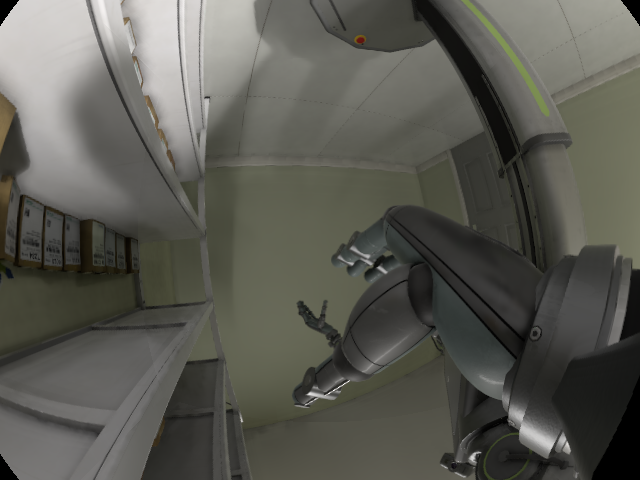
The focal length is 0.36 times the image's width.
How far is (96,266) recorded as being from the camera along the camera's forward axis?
450 mm

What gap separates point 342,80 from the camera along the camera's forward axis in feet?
3.94

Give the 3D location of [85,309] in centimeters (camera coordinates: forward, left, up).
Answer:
(42.8, 72.2, -21.4)

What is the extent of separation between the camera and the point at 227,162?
1.95m

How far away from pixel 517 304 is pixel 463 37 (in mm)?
633

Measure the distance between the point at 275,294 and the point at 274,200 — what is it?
2.779 ft

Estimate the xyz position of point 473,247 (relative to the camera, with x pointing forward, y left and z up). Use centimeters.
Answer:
(6.8, -5.3, -0.3)

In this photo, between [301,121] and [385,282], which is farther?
[301,121]

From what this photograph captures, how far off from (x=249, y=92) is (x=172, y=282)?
1531mm

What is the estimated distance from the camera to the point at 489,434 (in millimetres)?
165

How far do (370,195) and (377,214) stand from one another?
22.4cm

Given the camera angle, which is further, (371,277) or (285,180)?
(285,180)

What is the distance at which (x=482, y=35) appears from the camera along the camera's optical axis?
0.873 ft

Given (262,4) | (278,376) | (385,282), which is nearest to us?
(385,282)

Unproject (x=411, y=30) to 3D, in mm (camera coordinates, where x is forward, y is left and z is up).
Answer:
(591, -357, 817)

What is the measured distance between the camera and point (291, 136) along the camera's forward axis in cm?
182.0

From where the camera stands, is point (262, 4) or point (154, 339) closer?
point (154, 339)

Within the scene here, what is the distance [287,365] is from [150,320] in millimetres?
1567

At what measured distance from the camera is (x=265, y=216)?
2.03 metres

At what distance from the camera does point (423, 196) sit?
2.81m

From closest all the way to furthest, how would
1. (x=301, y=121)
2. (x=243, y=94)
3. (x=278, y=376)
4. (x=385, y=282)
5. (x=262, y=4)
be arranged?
(x=385, y=282)
(x=262, y=4)
(x=243, y=94)
(x=301, y=121)
(x=278, y=376)

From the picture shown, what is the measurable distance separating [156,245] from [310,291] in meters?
1.36

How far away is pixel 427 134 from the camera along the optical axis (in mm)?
1965
